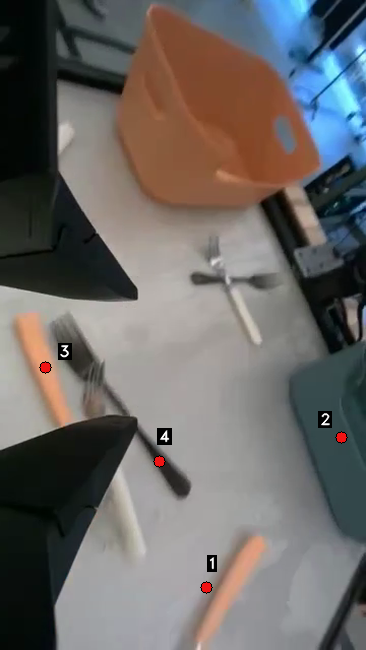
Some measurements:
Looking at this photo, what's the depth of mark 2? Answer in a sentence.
In this image, the depth of mark 2 is roughly 403 mm.
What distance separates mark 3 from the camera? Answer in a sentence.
The image puts mark 3 at a depth of 277 mm.
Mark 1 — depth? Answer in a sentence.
The distance from the camera to mark 1 is 312 mm.
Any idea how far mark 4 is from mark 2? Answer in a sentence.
In the real scene, mark 4 and mark 2 are separated by 234 mm, point to point.
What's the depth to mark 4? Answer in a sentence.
Measured from the camera, mark 4 is 323 mm away.
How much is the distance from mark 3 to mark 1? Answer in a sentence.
Measured point to point, mark 3 and mark 1 are 260 mm apart.
